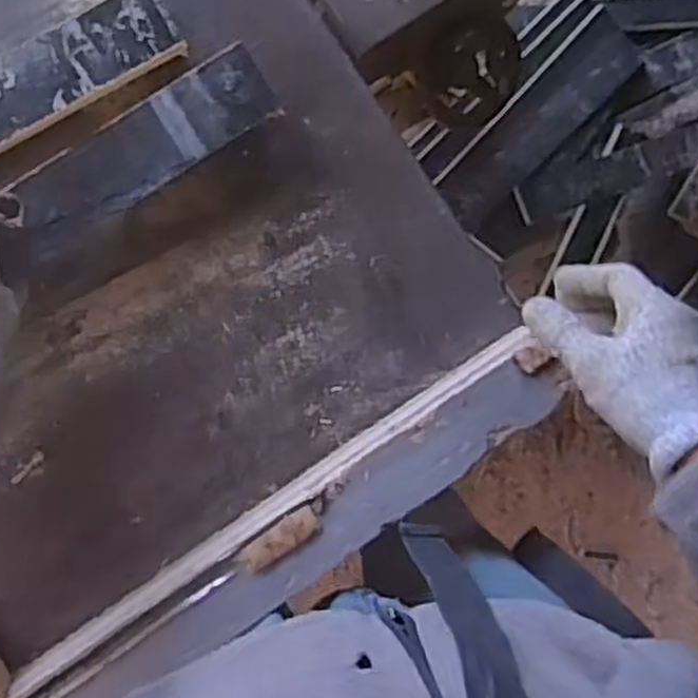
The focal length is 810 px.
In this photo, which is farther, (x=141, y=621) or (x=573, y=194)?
(x=573, y=194)

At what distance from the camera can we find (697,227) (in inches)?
55.85

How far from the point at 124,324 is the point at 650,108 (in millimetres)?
1127

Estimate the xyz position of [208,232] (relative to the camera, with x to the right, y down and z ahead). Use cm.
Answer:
(-12.4, -10.2, 68.6)

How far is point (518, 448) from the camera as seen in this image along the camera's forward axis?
1.60m

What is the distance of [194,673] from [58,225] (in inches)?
12.91

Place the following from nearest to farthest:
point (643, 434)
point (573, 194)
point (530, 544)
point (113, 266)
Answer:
point (643, 434) → point (113, 266) → point (530, 544) → point (573, 194)

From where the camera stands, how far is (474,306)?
740mm

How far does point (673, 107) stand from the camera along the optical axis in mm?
1475

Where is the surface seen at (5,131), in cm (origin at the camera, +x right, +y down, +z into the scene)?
(-27.8, -17.6, 60.8)

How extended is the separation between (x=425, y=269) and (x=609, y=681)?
35.3cm

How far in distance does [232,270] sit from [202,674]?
1.063 ft

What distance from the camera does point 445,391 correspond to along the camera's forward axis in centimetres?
68.7

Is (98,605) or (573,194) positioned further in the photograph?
(573,194)

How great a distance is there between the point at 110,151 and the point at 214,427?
0.25 metres

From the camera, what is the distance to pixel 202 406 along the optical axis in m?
0.70

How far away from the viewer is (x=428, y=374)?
73.1 centimetres

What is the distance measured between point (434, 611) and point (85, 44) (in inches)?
19.33

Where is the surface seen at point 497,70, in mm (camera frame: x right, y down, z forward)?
(154, -305, 894)

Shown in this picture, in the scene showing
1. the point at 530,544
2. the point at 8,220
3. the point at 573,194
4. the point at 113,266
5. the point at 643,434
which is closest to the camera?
the point at 643,434

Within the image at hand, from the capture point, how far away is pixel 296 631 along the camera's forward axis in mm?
513

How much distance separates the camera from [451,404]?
0.68m

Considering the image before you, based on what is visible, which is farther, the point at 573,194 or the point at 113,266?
the point at 573,194
